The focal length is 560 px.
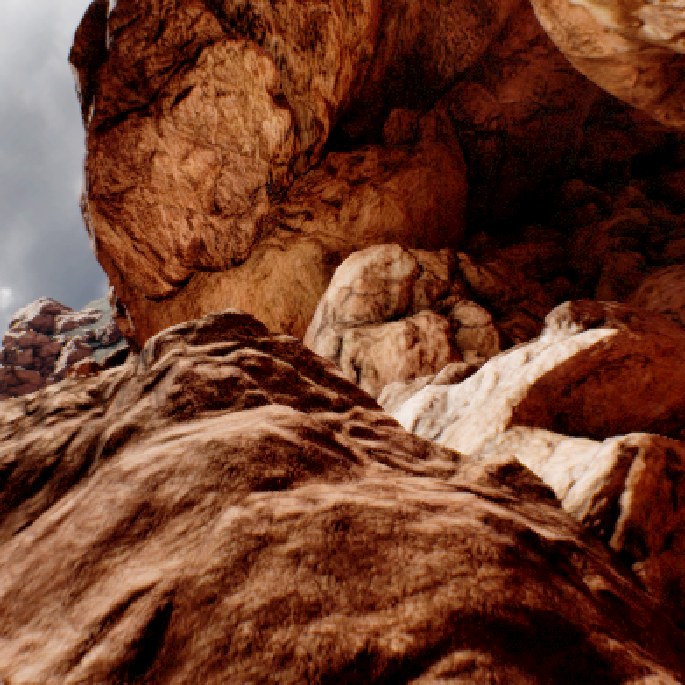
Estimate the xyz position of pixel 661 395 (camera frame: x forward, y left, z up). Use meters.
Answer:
(12.75, -6.61, -1.02)

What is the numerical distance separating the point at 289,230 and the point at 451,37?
1401 cm

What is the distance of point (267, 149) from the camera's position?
90.2ft

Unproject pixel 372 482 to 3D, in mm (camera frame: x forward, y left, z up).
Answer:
(8464, -381, -1997)

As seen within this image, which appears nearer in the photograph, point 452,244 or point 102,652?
point 102,652

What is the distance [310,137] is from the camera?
29.5 meters

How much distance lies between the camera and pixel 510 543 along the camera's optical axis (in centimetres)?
731

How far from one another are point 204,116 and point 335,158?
10798 millimetres

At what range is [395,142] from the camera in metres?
35.8

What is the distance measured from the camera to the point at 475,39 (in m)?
31.2

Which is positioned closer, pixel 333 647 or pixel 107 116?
pixel 333 647

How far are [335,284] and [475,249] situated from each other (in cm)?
1655

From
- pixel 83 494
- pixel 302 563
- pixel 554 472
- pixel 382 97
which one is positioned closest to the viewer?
pixel 302 563

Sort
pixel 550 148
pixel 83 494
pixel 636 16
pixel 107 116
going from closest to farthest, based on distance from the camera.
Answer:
pixel 83 494 → pixel 636 16 → pixel 107 116 → pixel 550 148

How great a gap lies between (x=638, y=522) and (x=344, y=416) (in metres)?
5.77

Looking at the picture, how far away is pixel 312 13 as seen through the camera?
87.6 ft

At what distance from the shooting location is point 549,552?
7.47 meters

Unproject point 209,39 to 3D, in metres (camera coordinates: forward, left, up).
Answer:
(25.16, 6.40, 14.55)

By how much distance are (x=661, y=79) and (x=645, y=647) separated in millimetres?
16220

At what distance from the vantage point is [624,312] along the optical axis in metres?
13.9

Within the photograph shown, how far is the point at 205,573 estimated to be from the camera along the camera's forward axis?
266 inches

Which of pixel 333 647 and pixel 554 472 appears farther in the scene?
pixel 554 472

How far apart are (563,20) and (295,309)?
63.9 feet
